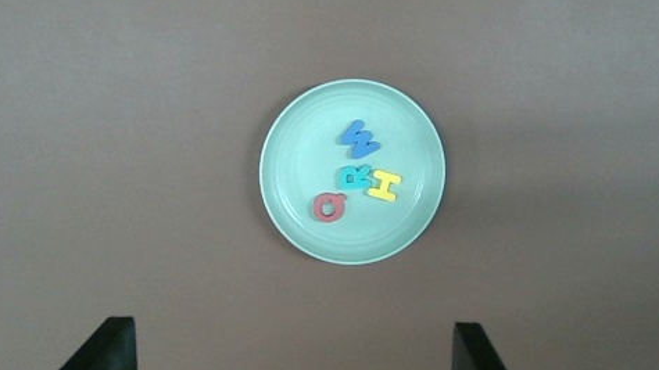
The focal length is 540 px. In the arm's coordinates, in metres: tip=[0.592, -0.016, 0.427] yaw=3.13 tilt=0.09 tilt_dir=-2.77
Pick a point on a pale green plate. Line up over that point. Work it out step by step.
Pale green plate: pixel (308, 160)
Going straight down, the gripper lands at: (287, 182)
Error right in the picture ~ 0.023 m
Error up in the picture ~ 0.023 m
Picture right, in the arm's axes = (cos(yaw), sin(yaw)) = (cos(3.13), sin(3.13)) = (-1.000, 0.012)
Picture up, in the arm's axes = (-sin(yaw), cos(yaw)) = (-0.012, -1.000)
Move = error right * picture right + error up * picture up = 0.023 * (-1.000, 0.012) + 0.023 * (-0.012, -1.000) = (-0.023, -0.023) m
New position = tip + move = (0.592, -0.016) + (-0.023, -0.023) = (0.569, -0.039) m
Distance to move = sqrt((-0.023)**2 + (-0.023)**2) = 0.033 m
Lined up before the move (within 0.02 m)? 0.033 >= 0.02, so no
